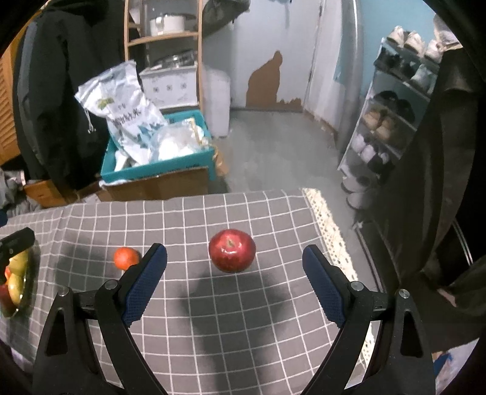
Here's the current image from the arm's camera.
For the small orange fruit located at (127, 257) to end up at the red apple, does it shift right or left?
right
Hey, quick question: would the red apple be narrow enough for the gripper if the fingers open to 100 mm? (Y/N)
Y
